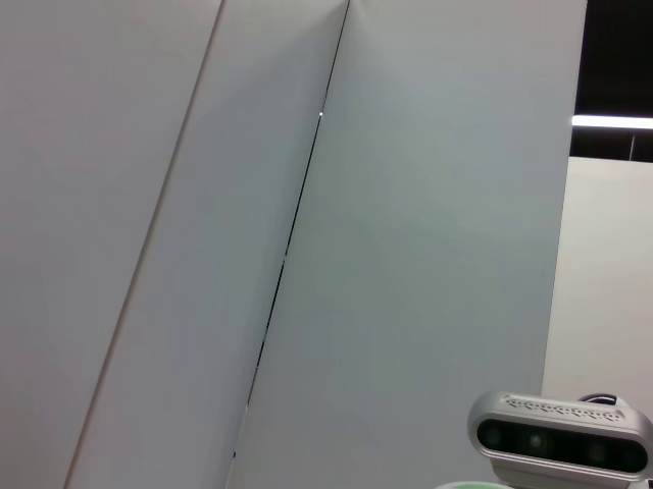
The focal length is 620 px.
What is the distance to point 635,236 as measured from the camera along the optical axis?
3.16 meters

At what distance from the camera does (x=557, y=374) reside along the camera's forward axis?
116.43 inches

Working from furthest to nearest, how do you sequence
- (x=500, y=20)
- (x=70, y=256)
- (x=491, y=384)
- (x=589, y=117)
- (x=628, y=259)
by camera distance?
(x=589, y=117), (x=628, y=259), (x=500, y=20), (x=491, y=384), (x=70, y=256)

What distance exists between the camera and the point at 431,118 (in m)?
1.01

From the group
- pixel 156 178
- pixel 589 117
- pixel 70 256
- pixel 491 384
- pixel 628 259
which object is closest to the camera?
pixel 70 256

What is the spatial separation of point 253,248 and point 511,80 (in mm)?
504

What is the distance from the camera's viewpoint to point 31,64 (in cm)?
40.6

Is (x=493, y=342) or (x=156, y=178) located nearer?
(x=156, y=178)

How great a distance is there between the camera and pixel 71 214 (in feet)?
1.53

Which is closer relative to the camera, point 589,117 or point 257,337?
point 257,337

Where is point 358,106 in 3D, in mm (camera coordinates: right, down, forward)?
(66, -239, 1052)

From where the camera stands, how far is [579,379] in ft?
9.59

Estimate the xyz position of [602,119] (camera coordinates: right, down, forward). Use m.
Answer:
(2.006, -0.908, 4.451)

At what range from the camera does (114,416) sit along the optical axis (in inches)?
22.16

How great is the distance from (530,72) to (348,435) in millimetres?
627

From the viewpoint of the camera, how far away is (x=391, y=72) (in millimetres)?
1061

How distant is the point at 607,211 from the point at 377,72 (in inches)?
101.81

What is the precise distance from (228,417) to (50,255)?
17.58 inches

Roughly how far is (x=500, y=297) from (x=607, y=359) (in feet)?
7.86

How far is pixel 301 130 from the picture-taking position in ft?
3.16

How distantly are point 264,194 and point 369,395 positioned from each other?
1.035ft

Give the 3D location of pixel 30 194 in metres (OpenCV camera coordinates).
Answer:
(-0.195, -0.036, 0.423)
